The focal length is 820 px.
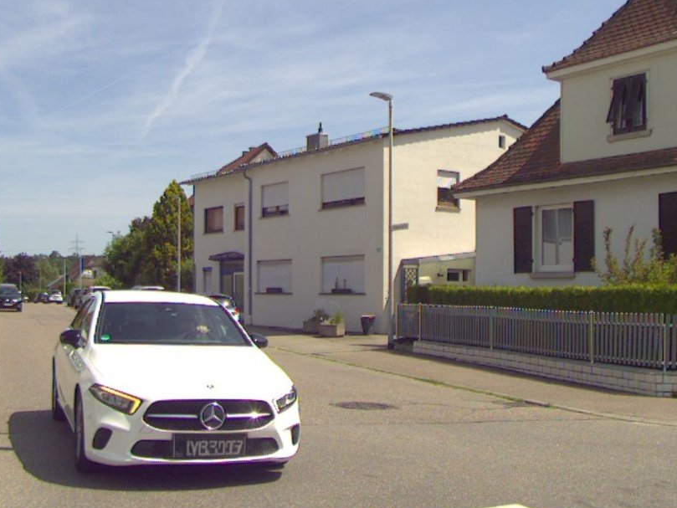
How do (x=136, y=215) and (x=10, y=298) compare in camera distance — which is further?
(x=136, y=215)

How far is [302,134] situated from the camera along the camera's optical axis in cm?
3535

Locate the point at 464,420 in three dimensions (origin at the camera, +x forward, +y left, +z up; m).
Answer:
(9.63, -1.42, -1.84)

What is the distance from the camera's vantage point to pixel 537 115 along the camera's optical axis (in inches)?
915

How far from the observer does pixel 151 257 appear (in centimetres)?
4821

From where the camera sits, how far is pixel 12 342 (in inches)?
792

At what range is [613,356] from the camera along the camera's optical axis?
14.9 meters

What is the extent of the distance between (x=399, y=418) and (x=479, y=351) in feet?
27.2

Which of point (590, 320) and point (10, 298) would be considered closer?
point (590, 320)

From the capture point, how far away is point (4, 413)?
8.77 m

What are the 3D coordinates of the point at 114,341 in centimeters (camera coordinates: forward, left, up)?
(693, 194, -73)

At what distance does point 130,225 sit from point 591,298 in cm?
5011

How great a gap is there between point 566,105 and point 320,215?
10878mm

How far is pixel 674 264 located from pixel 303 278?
54.3 ft

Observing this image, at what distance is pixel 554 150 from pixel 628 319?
28.1ft

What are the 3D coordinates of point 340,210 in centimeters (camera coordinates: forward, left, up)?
(2907, 1, 146)

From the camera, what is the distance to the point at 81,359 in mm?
6469

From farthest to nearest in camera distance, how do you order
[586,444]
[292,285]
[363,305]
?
[292,285], [363,305], [586,444]

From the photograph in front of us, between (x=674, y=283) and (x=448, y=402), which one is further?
(x=674, y=283)

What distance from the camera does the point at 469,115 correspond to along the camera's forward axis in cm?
3031

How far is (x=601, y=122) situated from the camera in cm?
2075

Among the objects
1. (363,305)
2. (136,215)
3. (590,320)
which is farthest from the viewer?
(136,215)

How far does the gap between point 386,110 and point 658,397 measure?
11.4 meters
